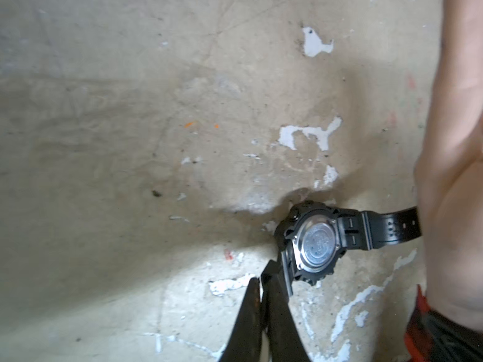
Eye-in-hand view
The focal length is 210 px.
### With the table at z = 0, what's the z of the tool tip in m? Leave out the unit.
0.050

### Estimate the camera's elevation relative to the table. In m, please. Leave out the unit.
0.135

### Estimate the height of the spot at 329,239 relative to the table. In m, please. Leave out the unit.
0.026

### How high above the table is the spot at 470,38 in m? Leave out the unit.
0.093

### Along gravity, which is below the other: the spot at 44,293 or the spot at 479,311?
spot at 44,293

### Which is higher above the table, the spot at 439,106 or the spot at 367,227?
spot at 439,106

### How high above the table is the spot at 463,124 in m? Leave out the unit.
0.087

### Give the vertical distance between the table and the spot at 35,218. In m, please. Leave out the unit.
0.000

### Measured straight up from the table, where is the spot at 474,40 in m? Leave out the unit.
0.094

